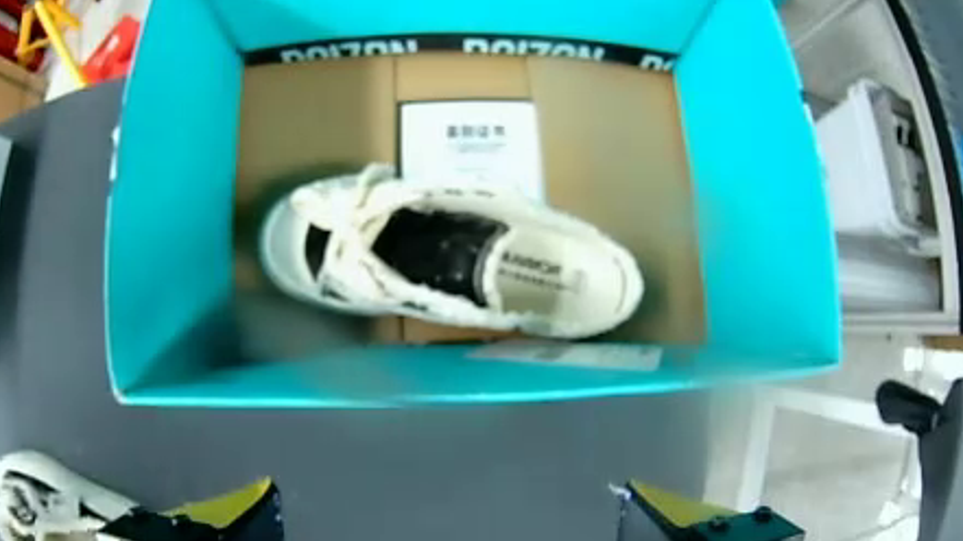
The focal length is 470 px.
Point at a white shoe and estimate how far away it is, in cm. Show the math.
Position in the image: (374, 243)
Endpoints: (444, 321), (461, 185)
Size in pixels = sqrt((461 - 444)**2 + (321 - 185)**2) = 137 px
Real size ~ 7.9 cm
Distance = focal length * real size / size in pixels = 470 * 7.9 / 137 = 27.1 cm
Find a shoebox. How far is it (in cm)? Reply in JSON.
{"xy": [271, 79], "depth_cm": 33.5}
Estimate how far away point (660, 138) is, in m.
0.339
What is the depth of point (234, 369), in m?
0.293
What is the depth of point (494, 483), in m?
0.349
